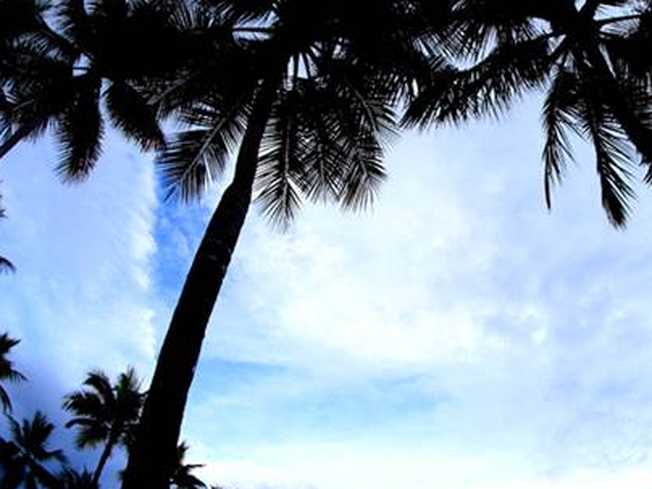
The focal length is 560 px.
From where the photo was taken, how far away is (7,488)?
42.4m

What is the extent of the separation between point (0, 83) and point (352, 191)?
45.4 ft

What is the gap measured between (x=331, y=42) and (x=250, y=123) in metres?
2.54

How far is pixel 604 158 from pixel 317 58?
5.94 m

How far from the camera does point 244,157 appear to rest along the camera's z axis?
906 centimetres

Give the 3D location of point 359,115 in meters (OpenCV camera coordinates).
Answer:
(0.74, -2.54, 11.11)

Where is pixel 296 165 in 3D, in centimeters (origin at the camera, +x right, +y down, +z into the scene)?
(-48, -159, 1158)

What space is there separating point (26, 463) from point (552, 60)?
44.2 meters

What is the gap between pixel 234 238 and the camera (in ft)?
26.7

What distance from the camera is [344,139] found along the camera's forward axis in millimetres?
11461

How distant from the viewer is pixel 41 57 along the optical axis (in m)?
17.4

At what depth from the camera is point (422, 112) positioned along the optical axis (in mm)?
10704

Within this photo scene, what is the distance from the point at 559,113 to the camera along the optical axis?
11.0 metres

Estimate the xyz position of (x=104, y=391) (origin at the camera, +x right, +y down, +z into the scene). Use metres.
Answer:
(-11.84, 8.21, 34.50)

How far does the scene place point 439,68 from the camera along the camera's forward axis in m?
10.8

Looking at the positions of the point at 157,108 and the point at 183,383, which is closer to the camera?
the point at 183,383

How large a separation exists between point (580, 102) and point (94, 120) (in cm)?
1236

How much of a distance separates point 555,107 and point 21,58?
14598mm

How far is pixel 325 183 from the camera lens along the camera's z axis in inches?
463
